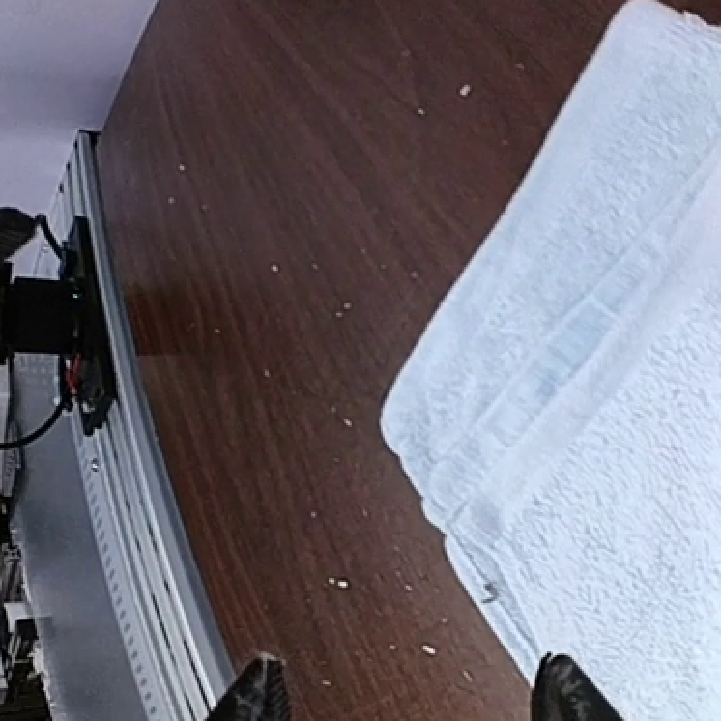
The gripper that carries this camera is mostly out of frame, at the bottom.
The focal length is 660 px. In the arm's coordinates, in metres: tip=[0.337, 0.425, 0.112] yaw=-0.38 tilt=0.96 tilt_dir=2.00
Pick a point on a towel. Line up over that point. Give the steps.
Towel: pixel (696, 414)
Where the gripper would land: (652, 591)
Error right in the image ≈ 0.015 m
Error up in the image ≈ 0.044 m
Image right, in the arm's axes = (cos(yaw), sin(yaw)) = (cos(-0.38), sin(-0.38)) = (0.929, -0.371)
Image up, in the arm's axes = (-sin(yaw), cos(yaw)) = (0.371, 0.929)
Move = error right × image right + error up × image up = 0.015 × (0.929, -0.371) + 0.044 × (0.371, 0.929) = (0.030, 0.035) m
Target = tip + move = (0.337, 0.425) + (0.030, 0.035) = (0.367, 0.460) m
Length of the move = √(0.030² + 0.035²) = 0.046 m
Lined up before the move (within 0.02 m)? 0.046 ≥ 0.02, so no
